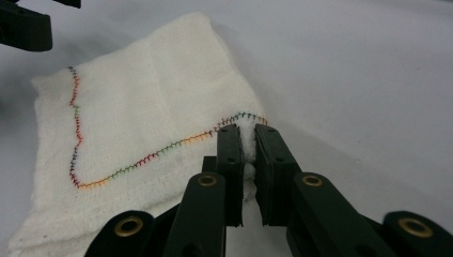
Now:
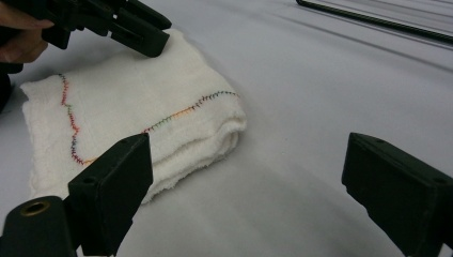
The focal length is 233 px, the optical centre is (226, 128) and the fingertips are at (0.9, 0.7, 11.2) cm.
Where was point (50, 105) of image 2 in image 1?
[60, 103]
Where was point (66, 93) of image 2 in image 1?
[76, 91]
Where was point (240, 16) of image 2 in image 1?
out of view
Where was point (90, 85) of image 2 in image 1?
[99, 83]
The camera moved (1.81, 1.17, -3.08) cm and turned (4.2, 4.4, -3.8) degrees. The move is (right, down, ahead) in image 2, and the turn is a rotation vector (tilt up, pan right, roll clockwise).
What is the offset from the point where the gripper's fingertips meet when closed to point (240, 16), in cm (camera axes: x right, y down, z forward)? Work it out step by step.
In image 1: out of view, so can't triangulate
Estimated depth ≈ 23.0 cm
Right of the camera = (x - centre x) · depth / focal length = (240 - 226) · 23.0 / 233 = 1.4 cm
Down from the camera = (y - centre y) · depth / focal length = (16 - 128) · 23.0 / 233 = -11.1 cm
From the fingertips = (right, down, depth) - fingertips = (1.4, -11.1, 23.0) - (0.9, 0.7, 11.2) = (0.5, -11.8, 11.8) cm
Between the fingers? no
